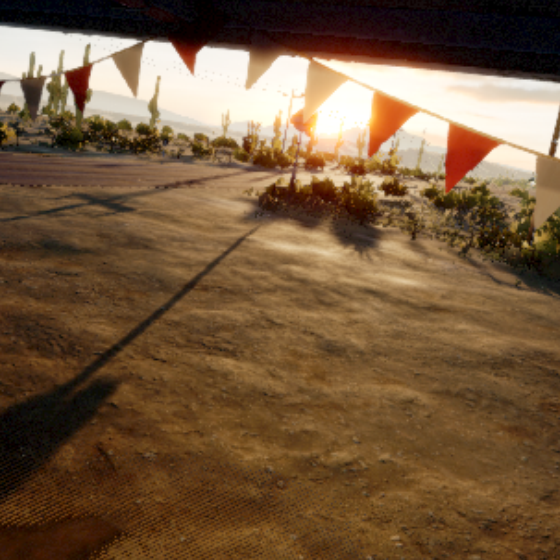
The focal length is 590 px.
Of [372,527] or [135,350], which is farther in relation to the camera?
[135,350]

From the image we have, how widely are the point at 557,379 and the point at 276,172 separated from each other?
144 feet

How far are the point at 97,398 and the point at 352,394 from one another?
3.63 meters

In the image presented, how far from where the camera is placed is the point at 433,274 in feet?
62.1

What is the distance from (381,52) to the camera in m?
3.47

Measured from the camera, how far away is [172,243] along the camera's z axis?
16026 mm

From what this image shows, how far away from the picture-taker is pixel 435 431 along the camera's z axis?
26.7 feet

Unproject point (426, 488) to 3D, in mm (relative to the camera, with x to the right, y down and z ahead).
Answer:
(1612, 2290, 6658)

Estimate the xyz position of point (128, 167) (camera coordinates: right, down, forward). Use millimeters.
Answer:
(-8523, -6400, 32955)

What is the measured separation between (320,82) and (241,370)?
593 centimetres

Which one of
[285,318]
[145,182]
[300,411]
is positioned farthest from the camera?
[145,182]

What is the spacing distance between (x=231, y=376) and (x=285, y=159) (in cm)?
5377

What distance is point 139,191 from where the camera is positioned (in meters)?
24.4

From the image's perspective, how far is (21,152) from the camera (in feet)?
102

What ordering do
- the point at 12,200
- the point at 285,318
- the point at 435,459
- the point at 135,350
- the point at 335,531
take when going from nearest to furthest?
the point at 335,531 → the point at 435,459 → the point at 135,350 → the point at 285,318 → the point at 12,200

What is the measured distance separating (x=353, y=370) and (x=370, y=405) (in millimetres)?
1306

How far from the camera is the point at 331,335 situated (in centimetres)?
1118

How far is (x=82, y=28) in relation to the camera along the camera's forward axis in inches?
177

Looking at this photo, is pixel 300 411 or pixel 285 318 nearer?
pixel 300 411

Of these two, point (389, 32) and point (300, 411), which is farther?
point (300, 411)

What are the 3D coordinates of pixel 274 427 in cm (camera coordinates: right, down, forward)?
(-7, 182, 745)

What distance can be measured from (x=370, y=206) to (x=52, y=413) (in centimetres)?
2354

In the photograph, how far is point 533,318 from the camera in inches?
613
